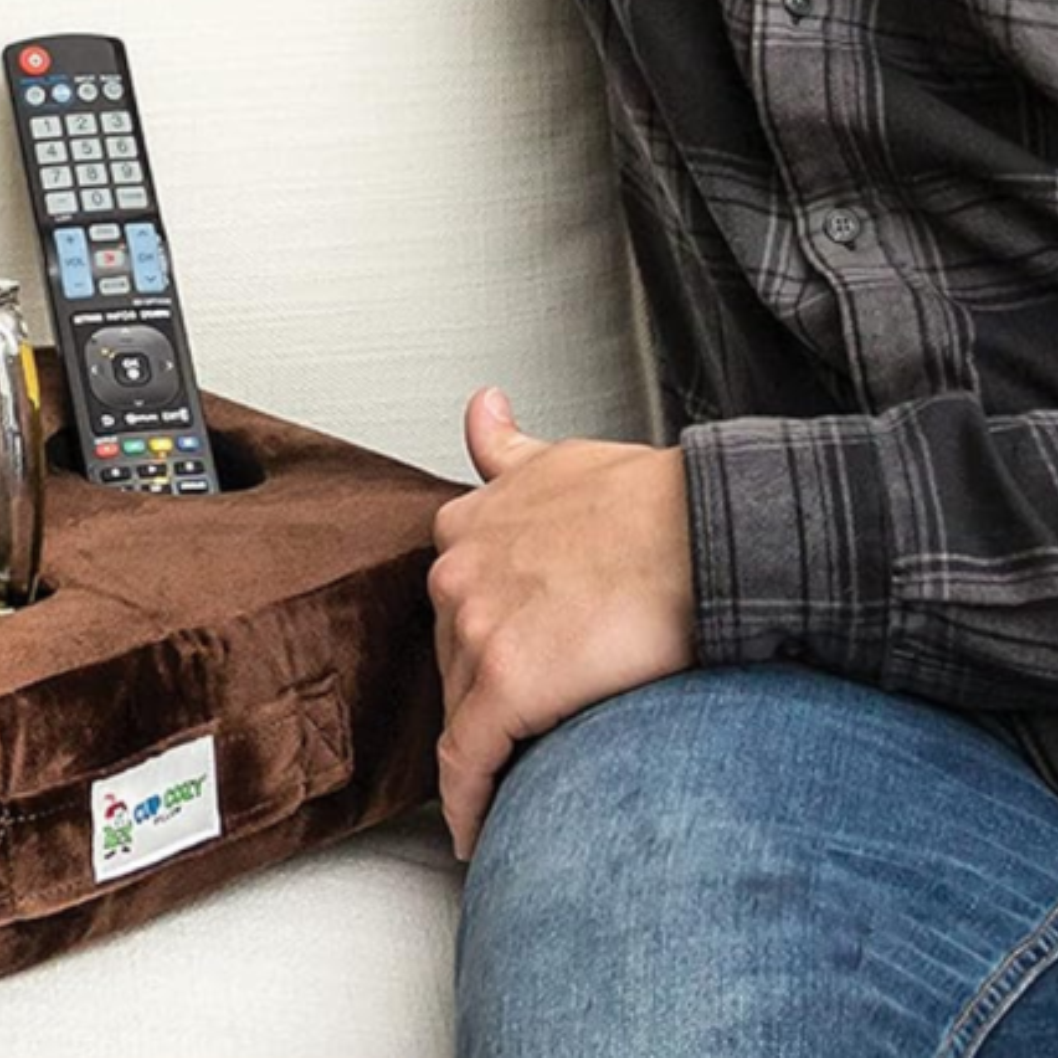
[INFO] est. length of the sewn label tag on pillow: 0.05 m
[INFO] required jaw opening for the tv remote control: 0.04 m
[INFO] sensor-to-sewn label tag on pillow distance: 1.58 m
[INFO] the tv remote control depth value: 1.76 m
